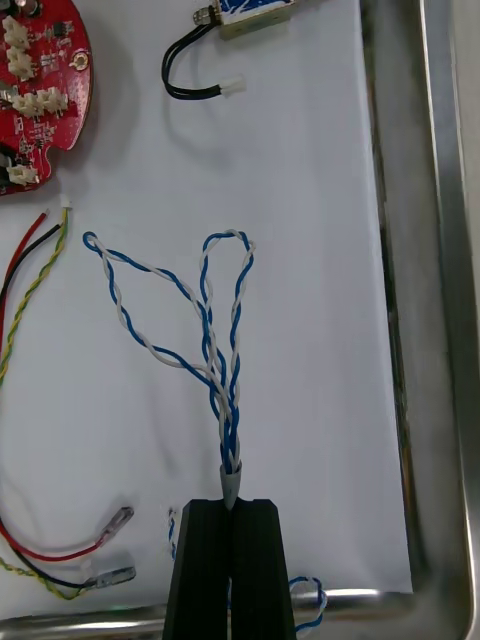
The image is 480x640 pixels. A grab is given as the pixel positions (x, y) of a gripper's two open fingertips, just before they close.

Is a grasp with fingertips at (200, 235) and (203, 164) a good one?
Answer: No

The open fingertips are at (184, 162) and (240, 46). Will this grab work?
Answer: Yes

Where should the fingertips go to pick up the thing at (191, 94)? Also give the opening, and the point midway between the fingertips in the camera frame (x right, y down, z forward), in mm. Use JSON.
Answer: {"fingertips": [[173, 134], [202, 57]], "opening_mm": 33, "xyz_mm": [-18, -93, 163]}

